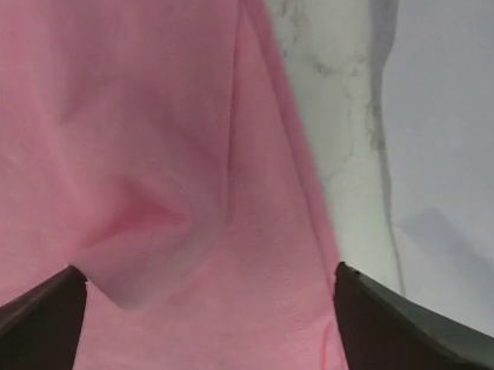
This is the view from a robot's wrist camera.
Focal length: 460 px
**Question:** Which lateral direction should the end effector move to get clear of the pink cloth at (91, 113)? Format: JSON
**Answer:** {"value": "right"}

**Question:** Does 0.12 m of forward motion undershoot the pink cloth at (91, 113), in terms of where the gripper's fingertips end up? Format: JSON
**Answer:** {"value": false}

